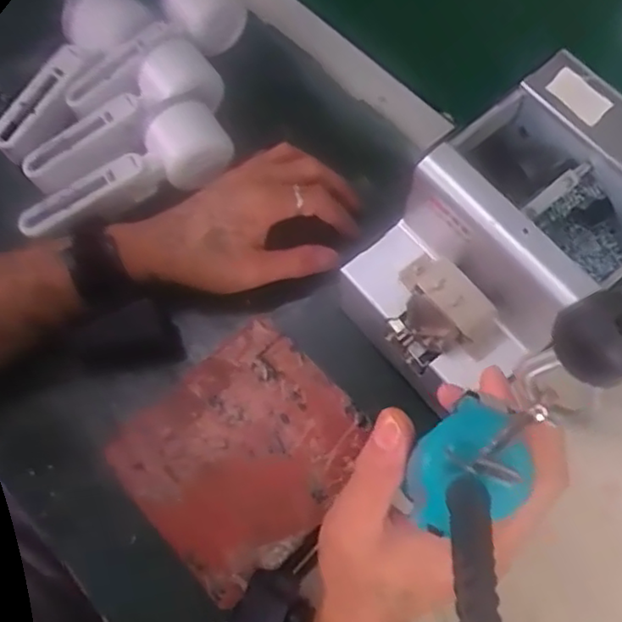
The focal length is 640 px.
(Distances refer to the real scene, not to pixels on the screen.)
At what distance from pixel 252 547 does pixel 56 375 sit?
18.1cm

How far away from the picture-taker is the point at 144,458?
0.409 metres

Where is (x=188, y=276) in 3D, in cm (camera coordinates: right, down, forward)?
(-8.7, -2.4, 45.4)

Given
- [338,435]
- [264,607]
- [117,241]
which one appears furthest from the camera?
[117,241]

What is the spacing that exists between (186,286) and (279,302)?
71 mm

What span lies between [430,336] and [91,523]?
26.4cm

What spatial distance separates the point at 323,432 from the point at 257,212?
0.157m

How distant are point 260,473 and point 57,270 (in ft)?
0.650

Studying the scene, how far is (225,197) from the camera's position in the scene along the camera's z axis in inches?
17.38

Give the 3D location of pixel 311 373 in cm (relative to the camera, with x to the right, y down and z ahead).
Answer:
(0.0, 4.1, 42.6)

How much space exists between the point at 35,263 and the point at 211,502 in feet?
0.670

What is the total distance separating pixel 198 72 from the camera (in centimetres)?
50.5

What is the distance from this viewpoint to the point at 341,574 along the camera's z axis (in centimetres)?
30.3

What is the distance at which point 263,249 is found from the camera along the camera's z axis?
0.457 meters

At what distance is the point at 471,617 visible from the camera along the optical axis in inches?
5.69

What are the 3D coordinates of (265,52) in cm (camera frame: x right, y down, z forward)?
(-3.8, -21.9, 54.2)

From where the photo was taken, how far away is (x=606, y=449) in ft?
1.441

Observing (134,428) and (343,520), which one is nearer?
(343,520)

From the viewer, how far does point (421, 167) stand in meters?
0.358

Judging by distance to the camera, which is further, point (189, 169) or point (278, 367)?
point (189, 169)

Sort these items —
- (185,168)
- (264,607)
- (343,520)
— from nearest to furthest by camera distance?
1. (343,520)
2. (264,607)
3. (185,168)

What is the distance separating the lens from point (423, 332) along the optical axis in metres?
0.391

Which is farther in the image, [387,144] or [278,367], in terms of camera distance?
[387,144]
